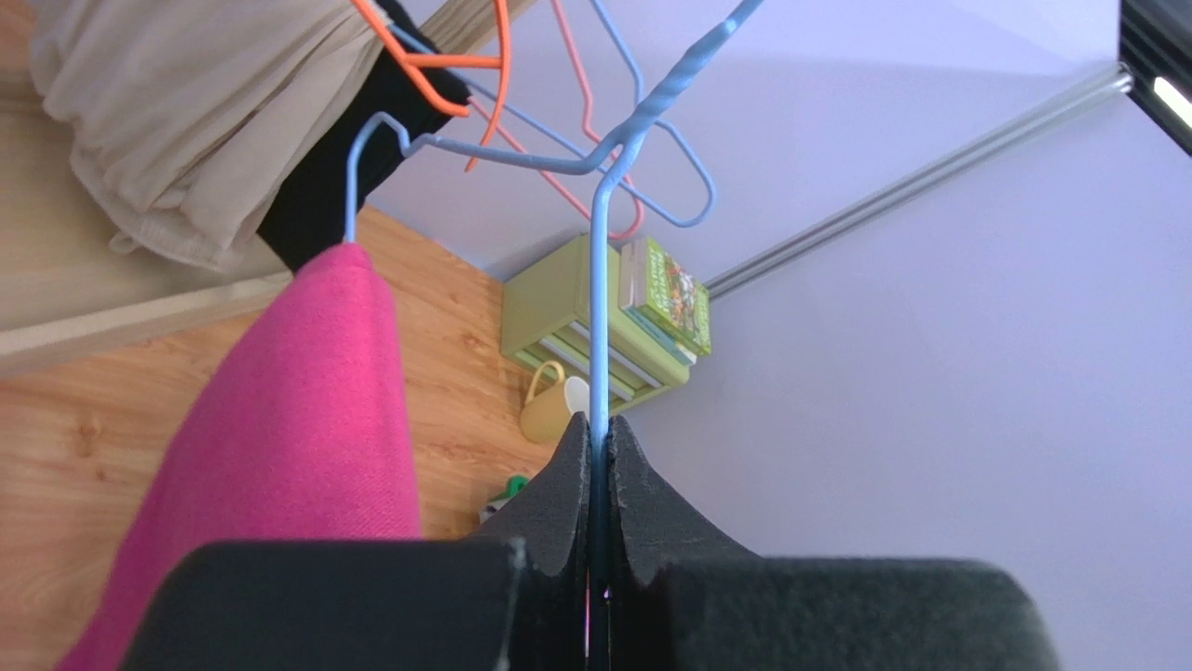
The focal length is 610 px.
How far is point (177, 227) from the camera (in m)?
0.477
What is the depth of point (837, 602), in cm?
3.2
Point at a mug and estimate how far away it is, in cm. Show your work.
Pixel: (548, 408)
Edges: (527, 438), (571, 376)
Apparent size = √((571 - 527)² + (438 - 376)²) = 76 px
True size ≈ 11.9 cm
Depth = focal length × true size / apparent size = 610 × 11.9 / 76 = 95.5 cm
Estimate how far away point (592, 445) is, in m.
0.119
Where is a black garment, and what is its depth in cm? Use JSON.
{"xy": [300, 229], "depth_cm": 51.0}
